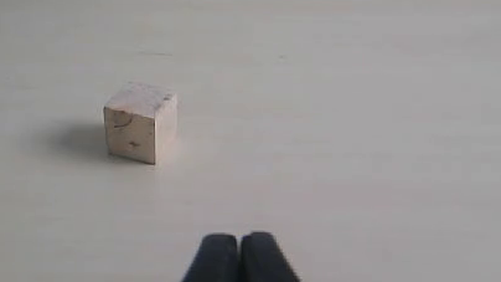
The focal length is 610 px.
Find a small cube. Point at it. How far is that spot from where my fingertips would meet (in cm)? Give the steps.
Where the fingertips would meet: pixel (239, 280), depth ~ 12.0 cm
Small cube: pixel (140, 114), depth ~ 41.7 cm
Forward = object depth - fingertip depth = 41.7 - 12.0 = 29.7 cm
Right of the fingertips ~ -6.4 cm
Down from the fingertips ~ -2.9 cm
Straight-line distance = sqrt(forward**2 + right**2 + down**2) = sqrt(29.7**2 + (-6.4)**2 + (-2.9)**2) = 30.5 cm
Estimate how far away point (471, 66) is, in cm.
57.2
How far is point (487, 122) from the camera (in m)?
0.49
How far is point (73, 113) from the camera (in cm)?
48.8
